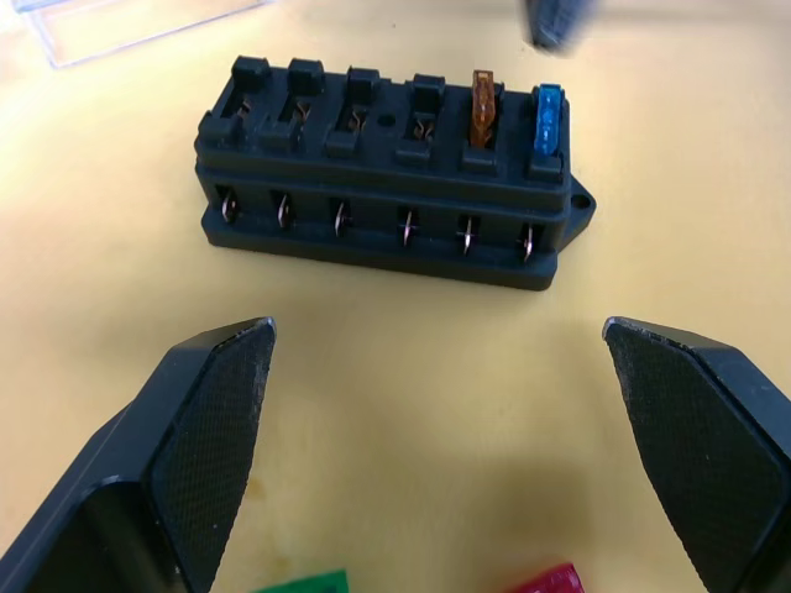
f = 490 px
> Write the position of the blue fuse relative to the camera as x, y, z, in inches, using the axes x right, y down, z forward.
1.5, -1.8, 4.4
